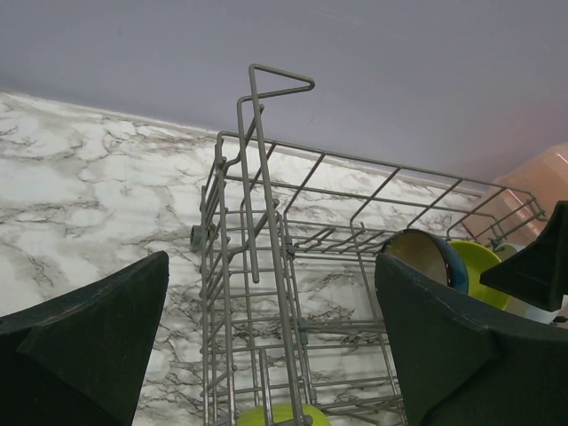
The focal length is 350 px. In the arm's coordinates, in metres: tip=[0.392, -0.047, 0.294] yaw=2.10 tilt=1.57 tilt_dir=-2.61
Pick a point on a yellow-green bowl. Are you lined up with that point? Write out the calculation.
Yellow-green bowl: at (480, 259)
Where the gripper would land, going straight down: (181, 401)
Gap right in the image: about 0.337 m
Gap up in the image: about 0.170 m
Image right, in the arm's axes = (cos(yaw), sin(yaw)) = (cos(2.10), sin(2.10)) = (-0.505, 0.863)
Image up, in the arm's axes = (-sin(yaw), cos(yaw)) = (-0.863, -0.505)
Move = gap right * image right + gap up * image up = 0.337 * (-0.505, 0.863) + 0.170 * (-0.863, -0.505) = (-0.317, 0.205) m
Goal = tip + move = (0.392, -0.047) + (-0.317, 0.205) = (0.075, 0.158) m
Distance to move = sqrt((-0.317)^2 + 0.205^2) = 0.378 m
Lined up (within 0.02 m)? 0.378 >= 0.02, so no
